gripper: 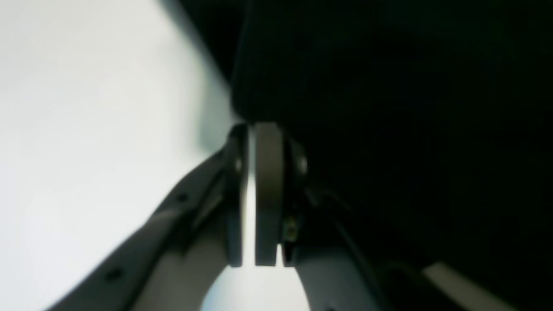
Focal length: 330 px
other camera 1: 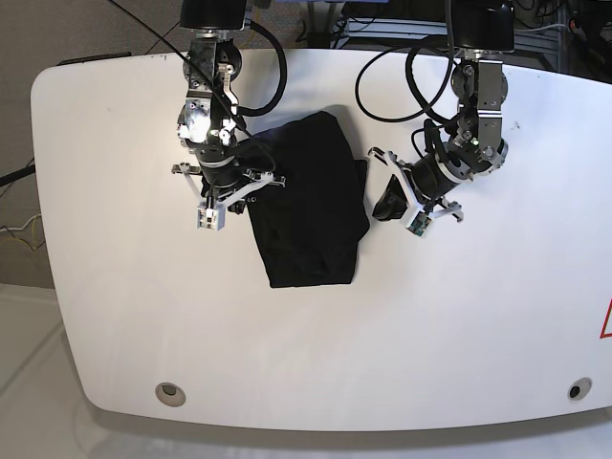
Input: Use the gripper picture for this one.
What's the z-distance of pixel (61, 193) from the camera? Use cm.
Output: 14.0
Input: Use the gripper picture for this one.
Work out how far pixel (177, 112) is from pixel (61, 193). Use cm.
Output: 6.2
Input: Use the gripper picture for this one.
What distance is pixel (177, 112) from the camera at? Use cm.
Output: 15.6
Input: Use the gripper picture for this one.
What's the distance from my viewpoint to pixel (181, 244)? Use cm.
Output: 7.0
